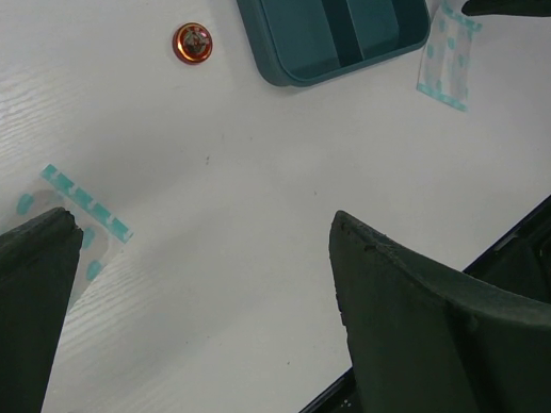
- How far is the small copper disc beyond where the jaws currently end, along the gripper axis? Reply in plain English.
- About 16.6 cm.
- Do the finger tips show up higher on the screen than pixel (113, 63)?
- No.
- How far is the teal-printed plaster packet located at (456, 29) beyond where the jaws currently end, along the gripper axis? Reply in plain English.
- About 28.3 cm.
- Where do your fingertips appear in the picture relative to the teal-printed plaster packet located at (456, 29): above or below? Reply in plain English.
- The fingertips appear below the teal-printed plaster packet located at (456, 29) in the picture.
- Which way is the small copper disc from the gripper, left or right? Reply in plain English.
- I'd say left.
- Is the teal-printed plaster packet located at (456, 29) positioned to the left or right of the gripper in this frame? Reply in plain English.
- Right, I think.
